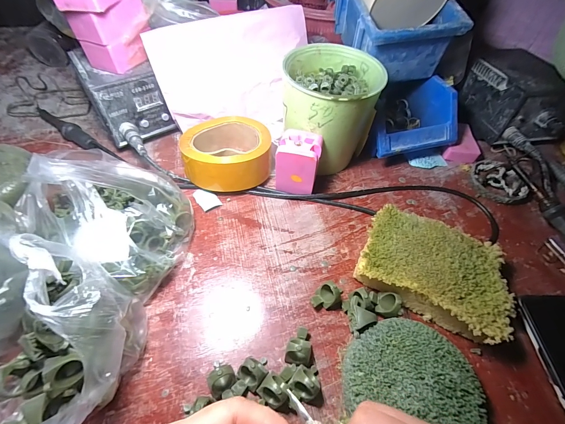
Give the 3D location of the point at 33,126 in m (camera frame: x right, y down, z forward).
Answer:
(-0.359, -0.123, 0.412)

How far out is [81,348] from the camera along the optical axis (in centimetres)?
17.8

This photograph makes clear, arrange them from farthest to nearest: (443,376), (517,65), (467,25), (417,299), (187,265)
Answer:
1. (517,65)
2. (467,25)
3. (187,265)
4. (417,299)
5. (443,376)

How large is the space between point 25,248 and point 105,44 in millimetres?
247

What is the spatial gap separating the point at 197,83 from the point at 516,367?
1.495ft

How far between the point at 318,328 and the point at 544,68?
465 millimetres

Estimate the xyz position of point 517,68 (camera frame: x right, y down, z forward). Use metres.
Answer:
(0.335, -0.205, 0.408)

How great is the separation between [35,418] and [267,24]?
0.441 meters

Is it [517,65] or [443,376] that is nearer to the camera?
[443,376]

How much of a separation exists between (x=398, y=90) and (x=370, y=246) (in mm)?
287

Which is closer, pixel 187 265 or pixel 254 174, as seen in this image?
pixel 187 265

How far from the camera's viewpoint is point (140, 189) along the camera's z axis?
270mm

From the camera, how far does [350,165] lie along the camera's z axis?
397mm

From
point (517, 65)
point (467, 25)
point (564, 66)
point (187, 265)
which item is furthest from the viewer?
point (517, 65)

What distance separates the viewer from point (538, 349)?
259mm

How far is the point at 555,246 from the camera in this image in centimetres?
33.2

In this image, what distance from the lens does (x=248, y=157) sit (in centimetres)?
32.5

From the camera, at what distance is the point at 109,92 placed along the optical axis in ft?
1.084

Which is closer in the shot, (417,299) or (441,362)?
(441,362)

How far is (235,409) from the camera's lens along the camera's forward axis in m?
0.159

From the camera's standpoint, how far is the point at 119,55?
0.327 metres

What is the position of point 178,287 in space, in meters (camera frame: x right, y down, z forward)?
(-0.103, 0.074, 0.282)

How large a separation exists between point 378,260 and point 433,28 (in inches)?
10.65
